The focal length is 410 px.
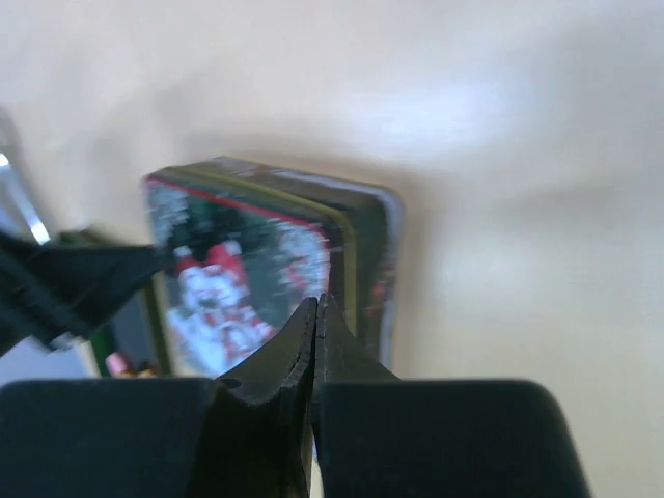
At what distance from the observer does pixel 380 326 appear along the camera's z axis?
0.837 ft

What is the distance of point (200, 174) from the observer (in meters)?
0.256

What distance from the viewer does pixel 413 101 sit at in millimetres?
214

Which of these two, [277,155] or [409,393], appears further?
[277,155]

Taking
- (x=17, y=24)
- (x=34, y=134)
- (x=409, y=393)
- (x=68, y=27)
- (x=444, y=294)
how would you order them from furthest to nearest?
(x=34, y=134), (x=17, y=24), (x=68, y=27), (x=444, y=294), (x=409, y=393)

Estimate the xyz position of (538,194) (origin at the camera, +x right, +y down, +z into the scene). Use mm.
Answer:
(99, -28, 197)

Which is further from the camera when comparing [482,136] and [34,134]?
[34,134]

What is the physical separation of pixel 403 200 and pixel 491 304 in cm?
7.8

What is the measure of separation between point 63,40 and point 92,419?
463 millimetres

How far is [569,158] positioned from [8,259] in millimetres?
319

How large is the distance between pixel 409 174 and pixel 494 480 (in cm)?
21.3

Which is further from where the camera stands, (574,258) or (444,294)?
(444,294)

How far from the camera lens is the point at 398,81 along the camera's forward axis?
21.4cm

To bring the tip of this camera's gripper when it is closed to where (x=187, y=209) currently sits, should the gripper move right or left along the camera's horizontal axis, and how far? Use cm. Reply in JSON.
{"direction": "left", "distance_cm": 8.5}

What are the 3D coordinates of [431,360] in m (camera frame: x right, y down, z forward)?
(0.064, 0.072, 0.272)

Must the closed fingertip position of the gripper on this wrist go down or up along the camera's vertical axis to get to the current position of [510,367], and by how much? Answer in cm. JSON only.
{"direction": "down", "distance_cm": 4.9}

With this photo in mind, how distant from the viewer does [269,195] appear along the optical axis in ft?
0.716

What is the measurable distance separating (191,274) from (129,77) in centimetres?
19.0

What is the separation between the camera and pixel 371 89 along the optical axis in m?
0.225

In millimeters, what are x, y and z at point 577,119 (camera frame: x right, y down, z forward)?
(106, -57, 177)

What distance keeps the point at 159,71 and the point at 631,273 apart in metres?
0.338

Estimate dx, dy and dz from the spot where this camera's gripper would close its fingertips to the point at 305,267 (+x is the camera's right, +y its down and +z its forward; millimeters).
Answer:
(-9, -12, 56)

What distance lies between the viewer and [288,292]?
0.221 metres

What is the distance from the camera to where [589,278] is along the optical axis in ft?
0.647

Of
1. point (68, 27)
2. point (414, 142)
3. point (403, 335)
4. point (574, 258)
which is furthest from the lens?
point (68, 27)

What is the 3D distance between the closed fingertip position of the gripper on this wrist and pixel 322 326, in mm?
38

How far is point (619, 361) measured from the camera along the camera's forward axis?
0.668 ft
